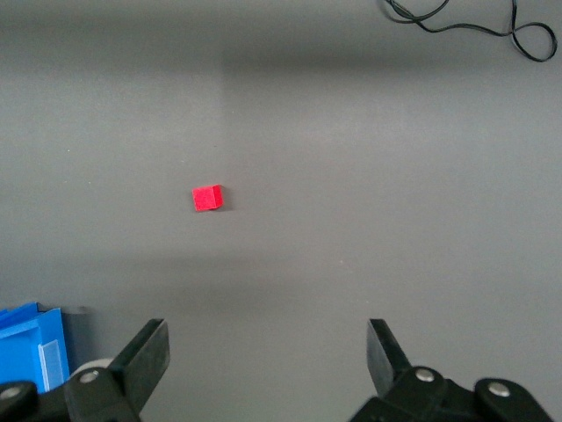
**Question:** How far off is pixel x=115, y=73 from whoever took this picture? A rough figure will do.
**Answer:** Depth: 22 in.

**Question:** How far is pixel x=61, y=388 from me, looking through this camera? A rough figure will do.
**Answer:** Somewhere near 4 in.

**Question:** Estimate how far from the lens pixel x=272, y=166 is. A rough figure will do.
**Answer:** Pixel x=272, y=166 sits about 23 in away.

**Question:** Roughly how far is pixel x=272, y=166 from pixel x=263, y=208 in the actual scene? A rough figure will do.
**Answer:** Best guess: 3 in.

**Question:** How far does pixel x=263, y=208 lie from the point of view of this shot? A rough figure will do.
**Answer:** Estimated at 23 in.

